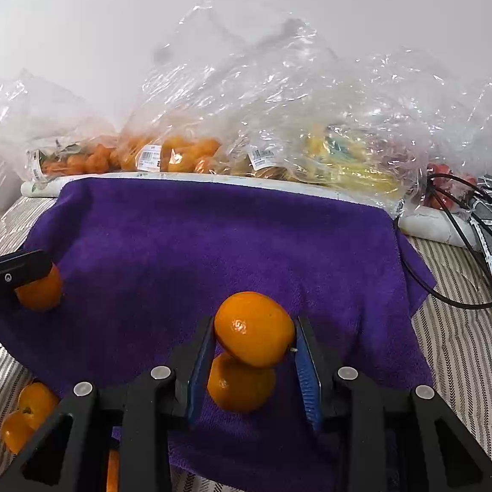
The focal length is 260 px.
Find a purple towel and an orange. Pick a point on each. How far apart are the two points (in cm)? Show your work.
Purple towel: pixel (148, 257), depth ≈ 21.3 cm
Orange: pixel (254, 329), depth ≈ 10.3 cm
Gap across the image ≈ 9.6 cm
Depth gap = 21.3 − 10.3 = 11.0 cm
Total distance = √(gap across the image² + depth gap²) = √(9.6² + 11.0²) = 14.6 cm
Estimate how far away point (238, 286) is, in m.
0.19
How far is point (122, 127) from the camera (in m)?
0.34
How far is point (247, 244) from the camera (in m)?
0.22
